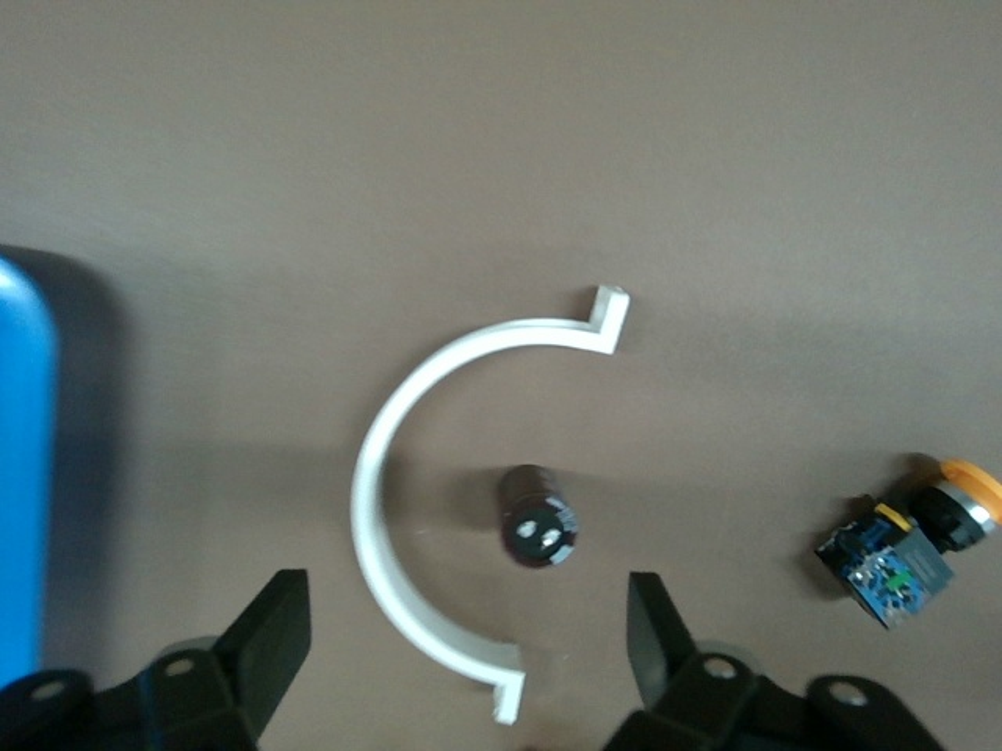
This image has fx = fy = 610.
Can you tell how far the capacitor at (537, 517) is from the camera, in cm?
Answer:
The capacitor at (537, 517) sits about 22.9 centimetres away.
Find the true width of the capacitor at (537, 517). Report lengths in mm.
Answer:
Roughly 28 millimetres.
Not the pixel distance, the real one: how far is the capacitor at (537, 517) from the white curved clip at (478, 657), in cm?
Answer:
Just about 8.4 centimetres.
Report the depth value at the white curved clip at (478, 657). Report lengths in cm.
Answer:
It's about 26.7 centimetres away.
